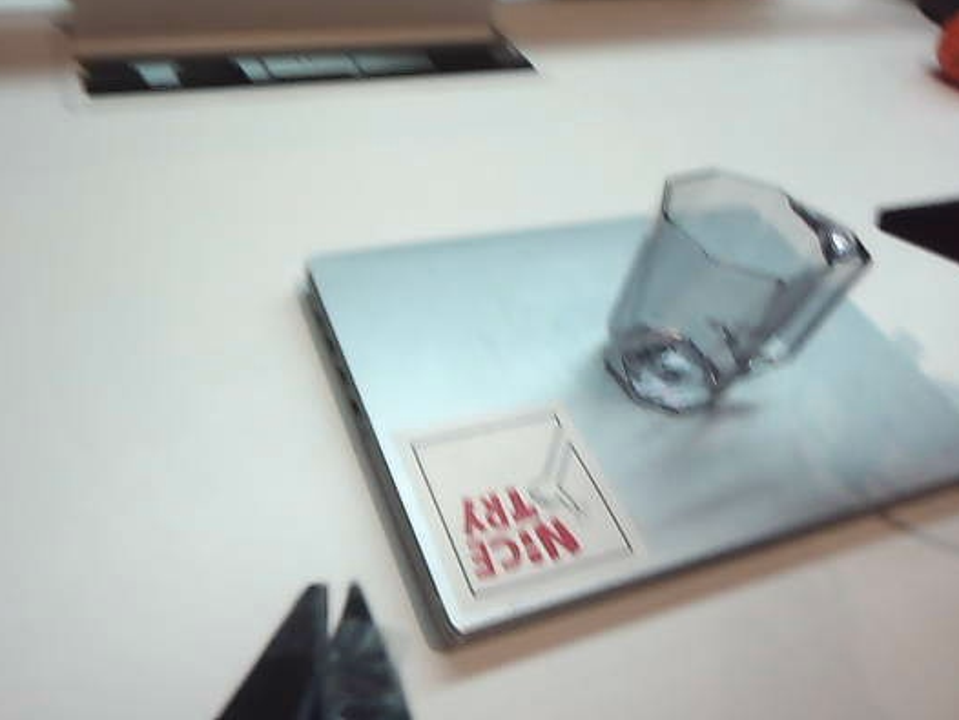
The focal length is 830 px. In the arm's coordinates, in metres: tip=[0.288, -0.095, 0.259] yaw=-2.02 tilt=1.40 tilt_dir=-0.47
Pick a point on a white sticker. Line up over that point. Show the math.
White sticker: at (516, 505)
Spot straight below the gripper: below the picture
Offset right in the picture ≈ 0.079 m
Offset up in the picture ≈ 0.175 m
Picture right, in the arm's axes = (cos(yaw), sin(yaw)) = (cos(-2.02), sin(-2.02)) = (-0.434, -0.901)
Picture up, in the arm's axes = (-sin(yaw), cos(yaw)) = (0.901, -0.434)
Move = offset right × picture right + offset up × picture up = 0.079 × (-0.434, -0.901) + 0.175 × (0.901, -0.434) = (0.123, -0.147) m
Target = tip + move = (0.288, -0.095) + (0.123, -0.147) = (0.411, -0.242) m
Length of the move = √(0.123² + (-0.147)²) = 0.192 m
Lined up to begin with (within 0.02 m)? 0.192 ≥ 0.02, so no
